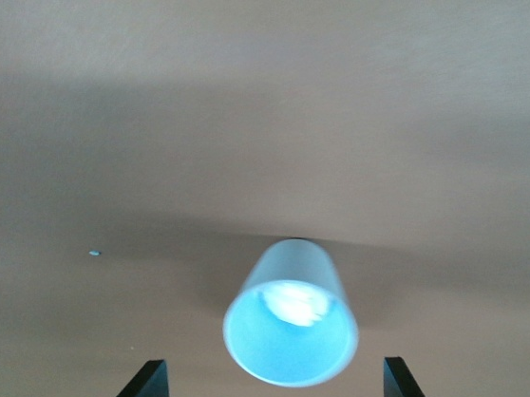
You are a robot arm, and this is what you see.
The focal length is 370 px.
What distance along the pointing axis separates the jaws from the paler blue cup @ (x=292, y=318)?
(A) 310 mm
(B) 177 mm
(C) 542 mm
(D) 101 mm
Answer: D
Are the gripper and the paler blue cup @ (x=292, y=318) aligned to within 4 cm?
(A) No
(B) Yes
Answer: B
